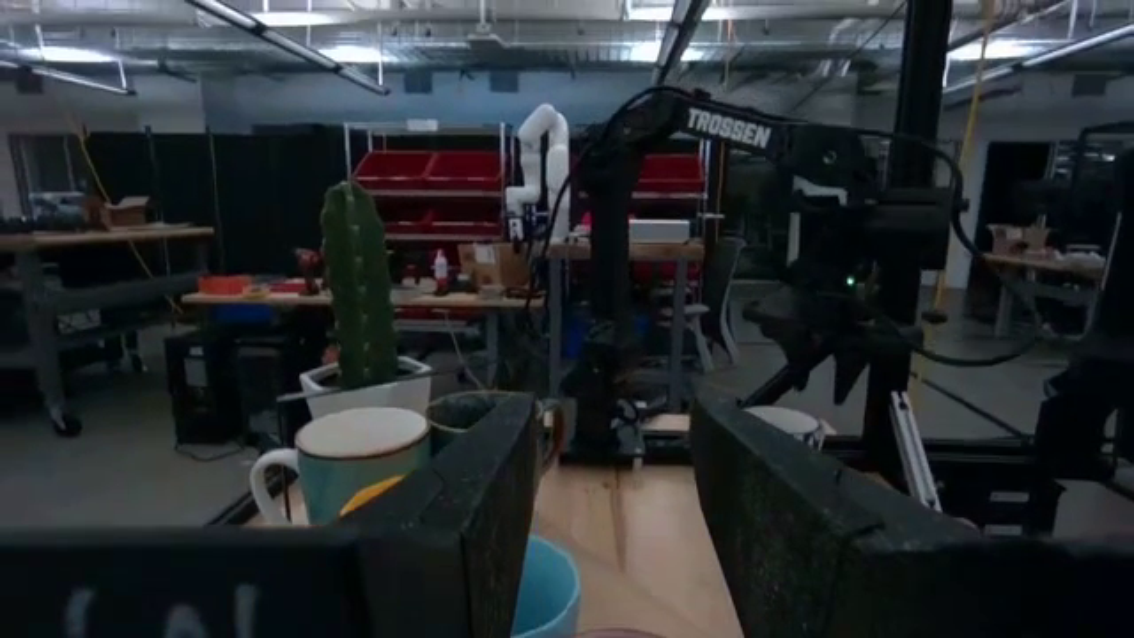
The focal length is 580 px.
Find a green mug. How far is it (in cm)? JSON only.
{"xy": [364, 443], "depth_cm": 40.2}
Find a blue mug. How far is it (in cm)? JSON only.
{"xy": [550, 591], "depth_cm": 30.9}
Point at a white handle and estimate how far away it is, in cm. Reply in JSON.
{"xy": [280, 458], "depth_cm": 42.9}
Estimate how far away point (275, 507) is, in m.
0.448
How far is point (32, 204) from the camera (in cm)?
383.9
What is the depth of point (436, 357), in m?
3.626
